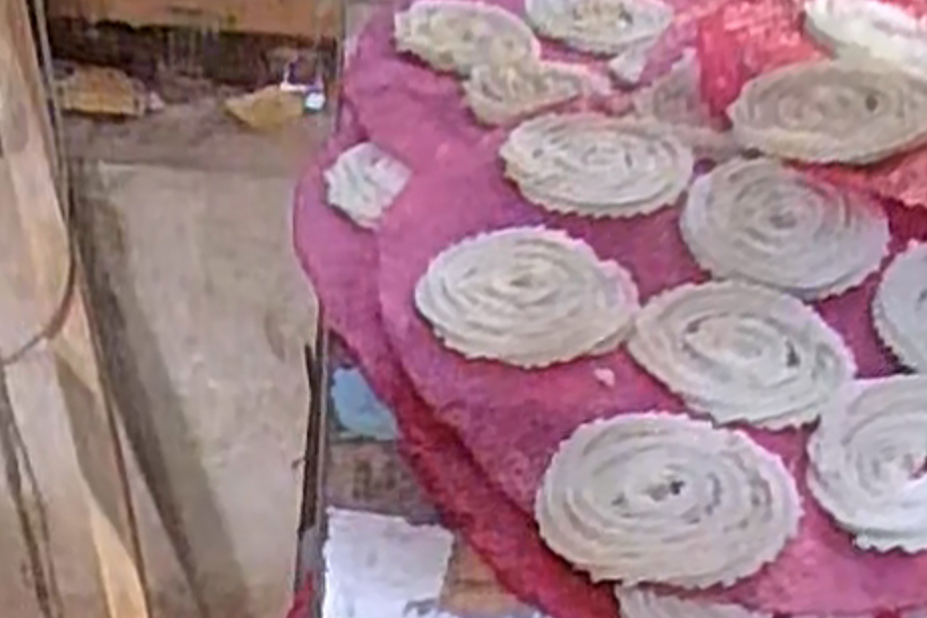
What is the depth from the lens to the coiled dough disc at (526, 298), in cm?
56.1
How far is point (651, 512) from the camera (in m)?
0.48
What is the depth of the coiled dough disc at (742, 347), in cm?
54.3
